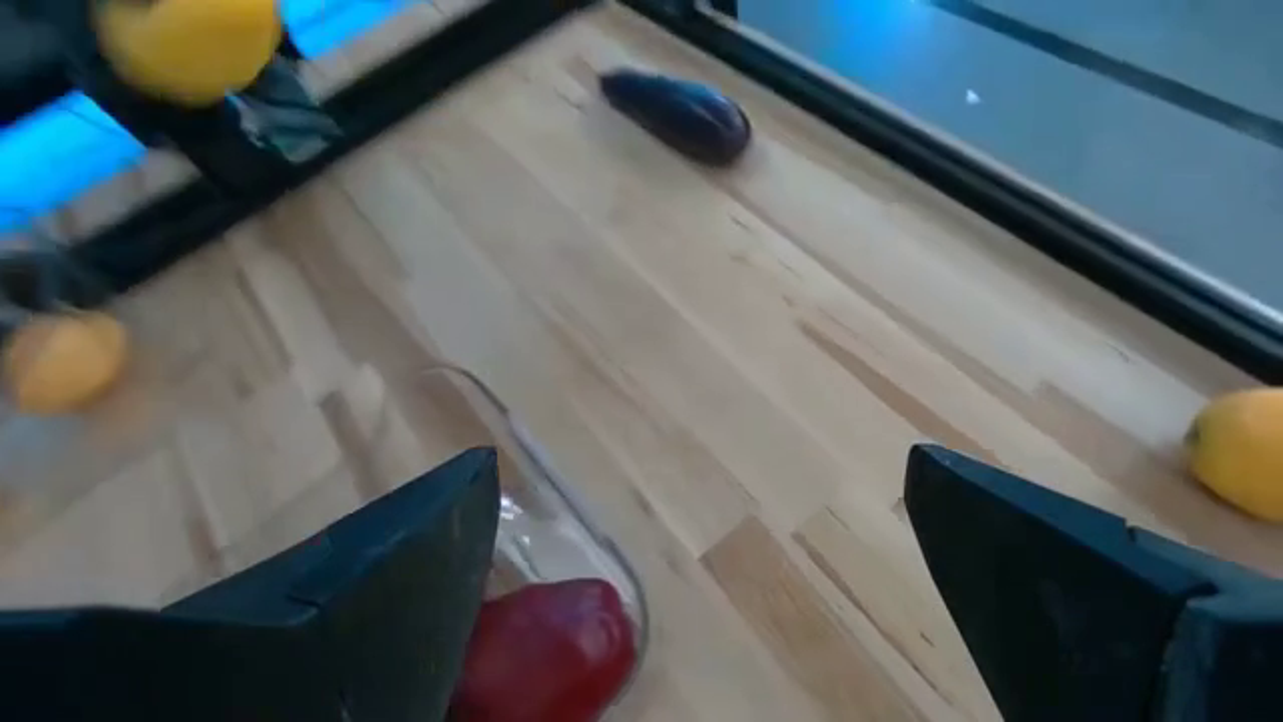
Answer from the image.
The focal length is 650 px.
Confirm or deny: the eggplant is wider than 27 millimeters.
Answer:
yes
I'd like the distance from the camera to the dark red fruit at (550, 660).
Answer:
262 millimeters
